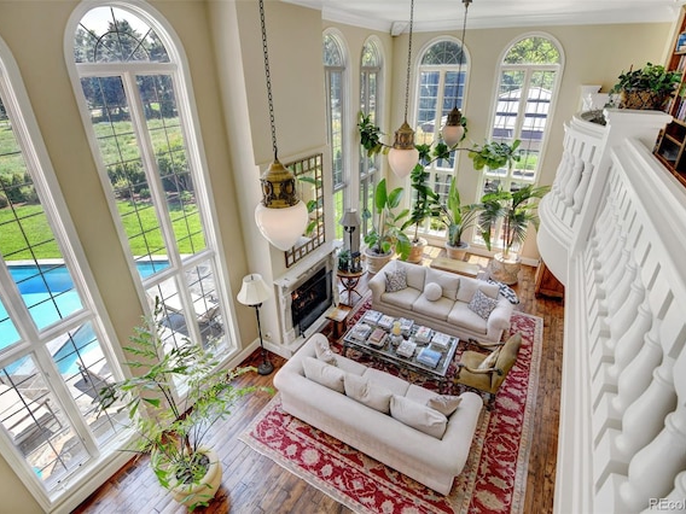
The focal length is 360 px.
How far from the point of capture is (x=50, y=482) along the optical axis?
3.62 meters

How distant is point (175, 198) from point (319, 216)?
7.43 feet

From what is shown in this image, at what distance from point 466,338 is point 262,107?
460 cm

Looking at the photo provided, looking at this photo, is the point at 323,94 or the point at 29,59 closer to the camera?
the point at 29,59

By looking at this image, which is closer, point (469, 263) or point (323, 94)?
point (323, 94)

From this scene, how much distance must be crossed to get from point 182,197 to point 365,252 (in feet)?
15.1

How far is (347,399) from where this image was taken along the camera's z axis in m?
4.10

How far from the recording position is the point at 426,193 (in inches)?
309

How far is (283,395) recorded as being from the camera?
4.60 m

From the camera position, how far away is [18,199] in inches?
118

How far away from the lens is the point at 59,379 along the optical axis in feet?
11.3

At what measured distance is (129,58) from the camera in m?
3.50

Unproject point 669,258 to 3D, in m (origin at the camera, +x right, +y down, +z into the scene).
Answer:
(0.90, 0.01, 0.99)

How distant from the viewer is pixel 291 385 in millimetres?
4370

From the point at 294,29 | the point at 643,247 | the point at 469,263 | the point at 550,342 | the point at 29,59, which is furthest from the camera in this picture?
the point at 469,263

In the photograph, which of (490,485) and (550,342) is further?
(550,342)

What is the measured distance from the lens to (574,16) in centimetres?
616

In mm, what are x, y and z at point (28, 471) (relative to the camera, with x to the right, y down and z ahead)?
(-2866, 1954, 3233)

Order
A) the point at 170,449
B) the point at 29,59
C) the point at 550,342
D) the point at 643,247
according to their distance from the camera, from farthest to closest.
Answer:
the point at 550,342 → the point at 170,449 → the point at 29,59 → the point at 643,247

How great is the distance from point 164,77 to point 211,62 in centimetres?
61

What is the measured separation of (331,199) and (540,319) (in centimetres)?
434

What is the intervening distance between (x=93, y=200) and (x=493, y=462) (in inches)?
201

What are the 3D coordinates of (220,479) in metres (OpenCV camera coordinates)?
(-1.36, 2.46, 3.94)
